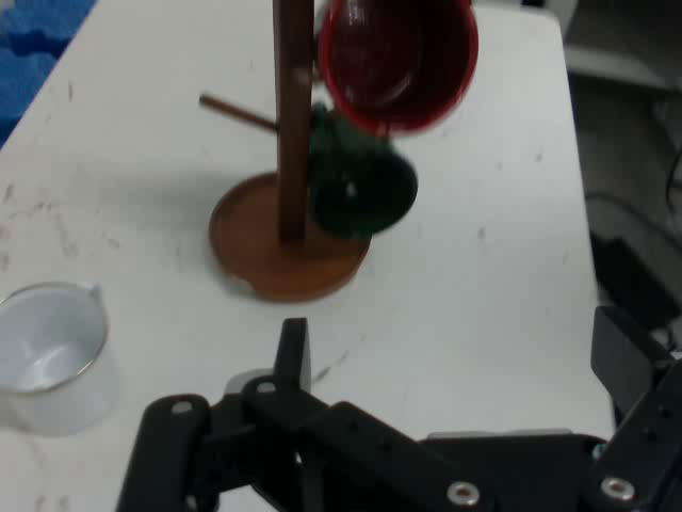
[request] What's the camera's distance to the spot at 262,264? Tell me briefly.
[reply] Roughly 550 mm.
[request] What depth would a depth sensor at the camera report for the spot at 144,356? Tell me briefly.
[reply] Depth: 510 mm.
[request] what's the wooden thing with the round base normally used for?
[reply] hanging mugs
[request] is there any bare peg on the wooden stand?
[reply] yes, one peg on the left side has nothing hanging on it.
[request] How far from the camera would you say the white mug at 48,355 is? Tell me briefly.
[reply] I'd say 496 mm.
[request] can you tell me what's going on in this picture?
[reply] a black gripper is over a scuffed white table with a wooden mug stand holding a red mug and a green one, and a white mug sits off to the left.
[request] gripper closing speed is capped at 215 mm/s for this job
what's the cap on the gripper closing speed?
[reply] 215 mm/s
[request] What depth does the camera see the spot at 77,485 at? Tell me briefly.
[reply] Close to 452 mm.
